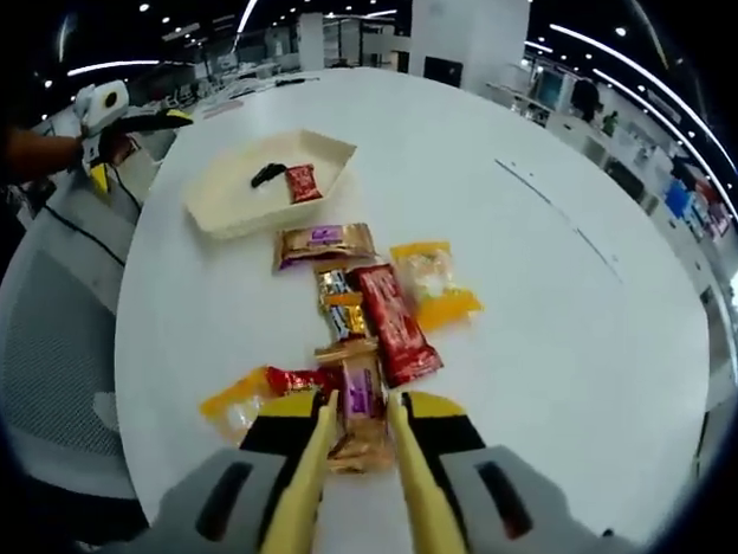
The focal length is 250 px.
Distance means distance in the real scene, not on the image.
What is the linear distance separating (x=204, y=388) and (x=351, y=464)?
114 mm

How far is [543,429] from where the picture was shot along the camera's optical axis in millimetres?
121

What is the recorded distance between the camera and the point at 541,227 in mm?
251

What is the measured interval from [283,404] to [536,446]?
169 mm

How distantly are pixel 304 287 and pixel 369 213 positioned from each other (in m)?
0.104

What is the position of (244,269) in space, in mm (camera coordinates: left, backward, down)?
(109, -199, -7)

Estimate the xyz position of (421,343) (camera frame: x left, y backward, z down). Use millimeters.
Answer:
(-33, -151, 42)

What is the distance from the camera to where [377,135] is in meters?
0.379

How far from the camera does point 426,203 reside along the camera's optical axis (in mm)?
261

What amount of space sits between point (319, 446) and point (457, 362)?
0.396 feet

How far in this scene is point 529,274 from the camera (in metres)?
0.206

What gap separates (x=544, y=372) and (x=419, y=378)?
10.4 cm

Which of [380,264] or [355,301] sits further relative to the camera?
[380,264]

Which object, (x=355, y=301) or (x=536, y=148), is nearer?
(x=355, y=301)

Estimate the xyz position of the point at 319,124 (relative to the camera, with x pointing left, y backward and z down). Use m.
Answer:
(0.094, -0.417, -0.300)

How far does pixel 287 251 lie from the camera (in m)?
0.192

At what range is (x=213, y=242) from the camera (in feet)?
0.721

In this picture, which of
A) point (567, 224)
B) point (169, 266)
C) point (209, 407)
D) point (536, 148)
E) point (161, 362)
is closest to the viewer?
point (209, 407)

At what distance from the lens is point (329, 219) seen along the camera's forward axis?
23.8 cm

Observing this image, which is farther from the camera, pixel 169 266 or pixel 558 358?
pixel 169 266

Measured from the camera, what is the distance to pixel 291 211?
20.6 centimetres

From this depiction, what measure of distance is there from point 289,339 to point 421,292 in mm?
98

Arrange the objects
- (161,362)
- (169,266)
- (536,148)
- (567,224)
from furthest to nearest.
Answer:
(536,148), (567,224), (169,266), (161,362)
